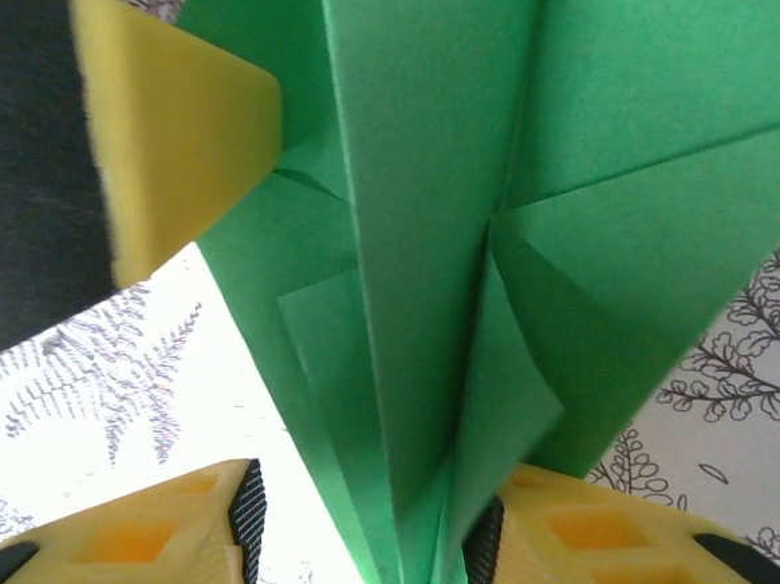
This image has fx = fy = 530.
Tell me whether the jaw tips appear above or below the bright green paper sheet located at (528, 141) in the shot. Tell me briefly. The jaw tips appear below the bright green paper sheet located at (528, 141) in the shot.
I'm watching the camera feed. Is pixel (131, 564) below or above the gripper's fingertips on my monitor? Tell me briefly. Pixel (131, 564) appears below the gripper's fingertips in the photo.
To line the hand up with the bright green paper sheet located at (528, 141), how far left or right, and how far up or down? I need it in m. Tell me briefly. Jog 0.027 m to the right and 0.056 m up.
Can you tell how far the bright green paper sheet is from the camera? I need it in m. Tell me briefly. The bright green paper sheet sits about 0.086 m away.
